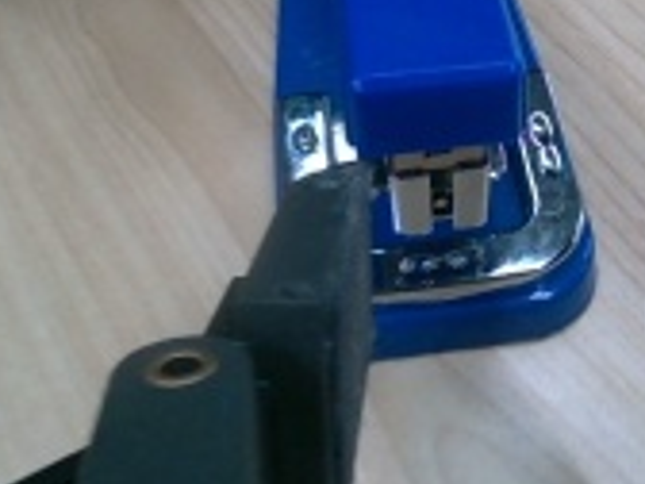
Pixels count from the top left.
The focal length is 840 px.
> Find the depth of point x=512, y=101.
I'd say 10.9 cm.
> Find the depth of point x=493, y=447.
I'd say 13.9 cm.
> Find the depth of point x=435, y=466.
I'd say 13.9 cm.
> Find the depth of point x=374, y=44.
I'd say 11.6 cm.
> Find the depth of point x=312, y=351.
I'd say 7.3 cm.
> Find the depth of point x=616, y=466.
I'd say 13.5 cm.
